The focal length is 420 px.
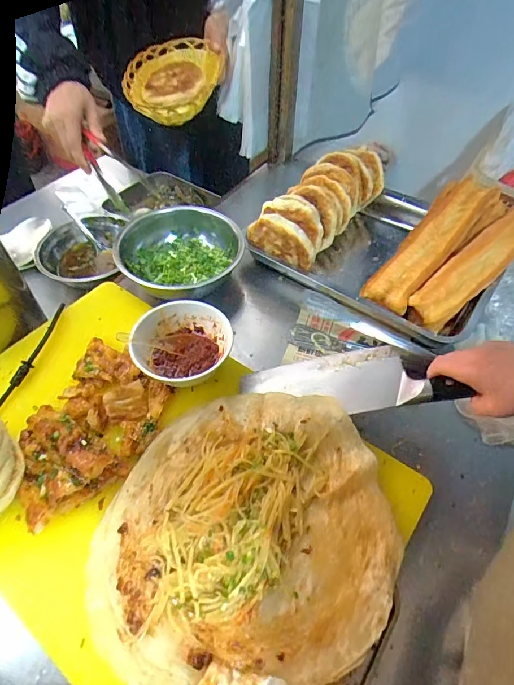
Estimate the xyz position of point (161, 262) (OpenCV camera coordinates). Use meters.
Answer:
(-0.159, -0.133, 0.692)

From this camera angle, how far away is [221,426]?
0.496 m

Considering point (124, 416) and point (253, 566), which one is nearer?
point (253, 566)

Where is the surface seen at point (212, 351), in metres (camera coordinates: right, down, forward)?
(-0.061, 0.012, 0.561)

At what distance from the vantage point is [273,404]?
49.9 cm

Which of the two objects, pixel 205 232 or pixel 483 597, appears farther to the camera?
pixel 205 232

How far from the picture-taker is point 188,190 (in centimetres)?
95.2

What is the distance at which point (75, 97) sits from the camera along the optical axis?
0.582m

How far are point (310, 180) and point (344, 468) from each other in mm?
479

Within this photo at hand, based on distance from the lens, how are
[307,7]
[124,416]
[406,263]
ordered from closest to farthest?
[124,416], [406,263], [307,7]

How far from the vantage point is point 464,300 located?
584 mm

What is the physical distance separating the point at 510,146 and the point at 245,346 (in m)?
1.220

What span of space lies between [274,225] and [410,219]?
0.312m

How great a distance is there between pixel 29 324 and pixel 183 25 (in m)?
0.605

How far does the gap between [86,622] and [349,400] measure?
343mm

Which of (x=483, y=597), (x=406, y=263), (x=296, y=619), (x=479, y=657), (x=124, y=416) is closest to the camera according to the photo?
(x=479, y=657)

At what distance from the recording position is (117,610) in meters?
0.385

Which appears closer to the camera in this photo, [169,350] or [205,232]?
[169,350]

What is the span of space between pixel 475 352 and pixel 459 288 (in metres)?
0.181

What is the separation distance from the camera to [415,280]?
599 mm

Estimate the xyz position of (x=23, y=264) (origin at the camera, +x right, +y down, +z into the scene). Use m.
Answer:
(-0.450, -0.150, 0.800)

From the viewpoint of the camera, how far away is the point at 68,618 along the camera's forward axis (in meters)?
0.386

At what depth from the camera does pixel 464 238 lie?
648 millimetres
